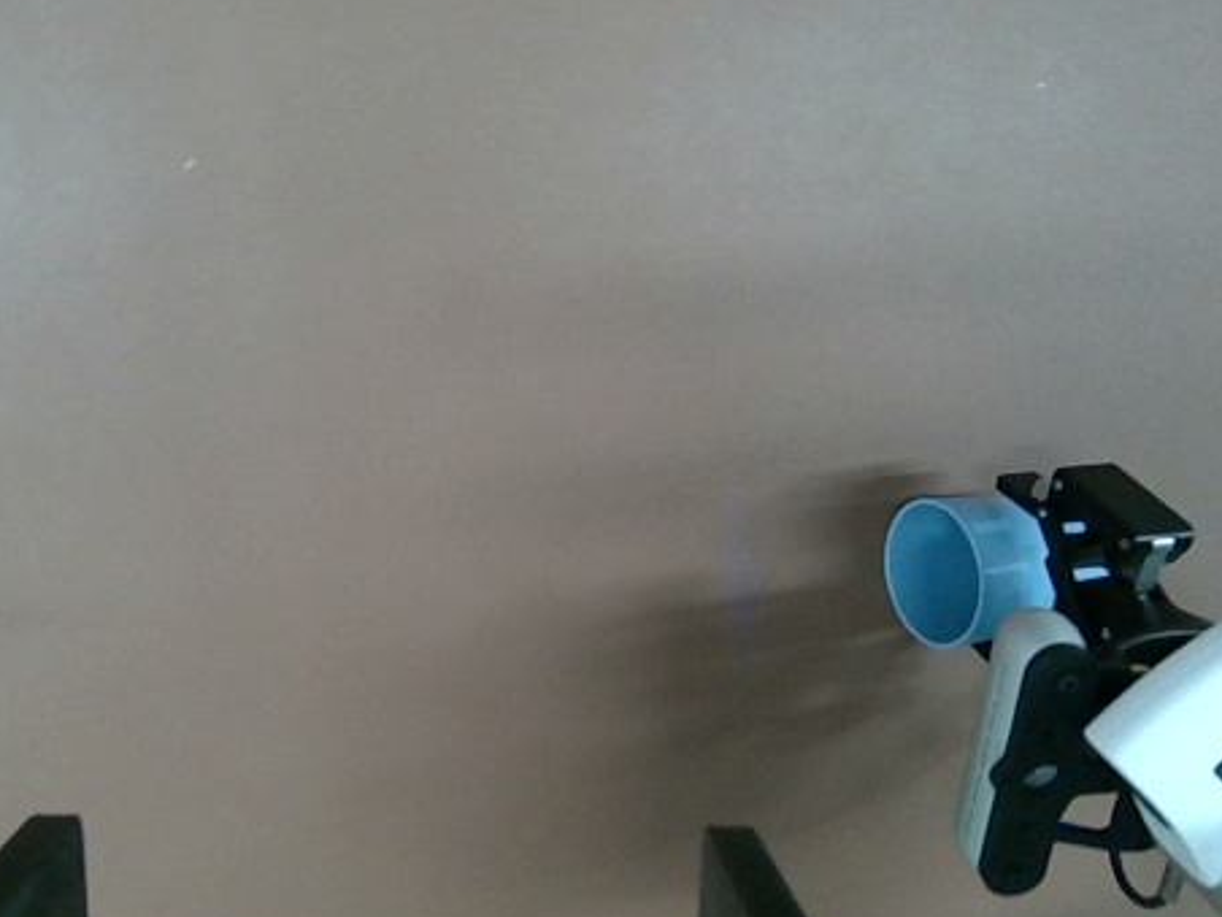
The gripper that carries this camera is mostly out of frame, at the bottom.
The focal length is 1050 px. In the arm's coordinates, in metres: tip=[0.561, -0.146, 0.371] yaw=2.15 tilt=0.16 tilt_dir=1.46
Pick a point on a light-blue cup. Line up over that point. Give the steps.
Light-blue cup: at (966, 558)
Where the gripper would land: (346, 472)
Gap right in the picture ≈ 0.273 m
Gap up in the picture ≈ -0.033 m
Picture right, in the arm's axes = (cos(yaw), sin(yaw)) = (cos(2.15), sin(2.15)) = (-0.547, 0.837)
Picture up, in the arm's axes = (-sin(yaw), cos(yaw)) = (-0.837, -0.547)
Move = gap right × picture right + gap up × picture up = 0.273 × (-0.547, 0.837) + (-0.033) × (-0.837, -0.547) = (-0.122, 0.247) m
New position = tip + move = (0.561, -0.146) + (-0.122, 0.247) = (0.439, 0.101) m
Distance to move = √((-0.122)² + 0.247²) = 0.275 m
Lined up already (within 0.02 m)? 0.275 ≥ 0.02, so no
